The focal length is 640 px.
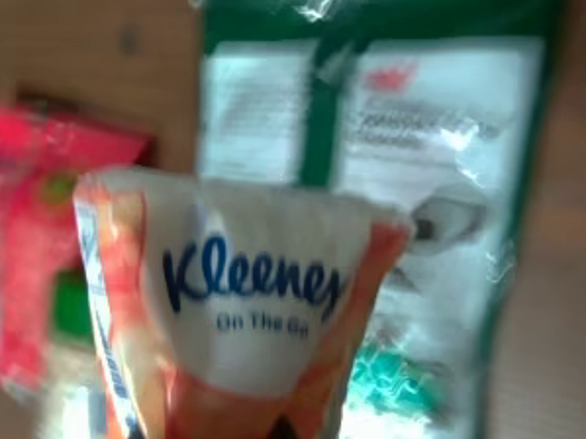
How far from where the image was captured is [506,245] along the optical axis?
23.5 cm

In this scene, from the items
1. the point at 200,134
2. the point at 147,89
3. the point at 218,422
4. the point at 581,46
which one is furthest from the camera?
the point at 147,89

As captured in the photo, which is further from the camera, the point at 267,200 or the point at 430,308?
the point at 430,308

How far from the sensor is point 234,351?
0.264 ft

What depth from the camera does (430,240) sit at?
0.772 feet

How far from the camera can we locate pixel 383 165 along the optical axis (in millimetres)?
239

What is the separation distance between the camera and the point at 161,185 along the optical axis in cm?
8.2

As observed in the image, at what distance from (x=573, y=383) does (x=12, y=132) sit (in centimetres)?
28.4

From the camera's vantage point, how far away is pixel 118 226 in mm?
80

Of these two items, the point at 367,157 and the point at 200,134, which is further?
the point at 200,134

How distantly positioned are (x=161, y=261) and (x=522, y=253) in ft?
0.601

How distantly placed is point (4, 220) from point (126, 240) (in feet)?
0.866

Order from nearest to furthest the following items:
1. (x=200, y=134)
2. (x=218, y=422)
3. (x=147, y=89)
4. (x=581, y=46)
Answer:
(x=218, y=422)
(x=581, y=46)
(x=200, y=134)
(x=147, y=89)

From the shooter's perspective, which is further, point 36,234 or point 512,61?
point 36,234

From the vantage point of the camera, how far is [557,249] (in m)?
0.231

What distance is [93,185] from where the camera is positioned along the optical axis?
0.283 ft

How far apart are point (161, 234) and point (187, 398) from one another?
0.021 meters

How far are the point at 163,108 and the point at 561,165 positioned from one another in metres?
0.173

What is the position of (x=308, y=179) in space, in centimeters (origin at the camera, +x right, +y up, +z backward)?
(0.5, 1.6, -25.4)

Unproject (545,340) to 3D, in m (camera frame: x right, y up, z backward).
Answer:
(0.086, -0.042, -0.233)

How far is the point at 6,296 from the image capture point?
0.314 metres

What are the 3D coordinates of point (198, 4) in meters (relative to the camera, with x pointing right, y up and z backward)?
(-0.044, 0.099, -0.294)

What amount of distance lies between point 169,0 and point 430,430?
221mm
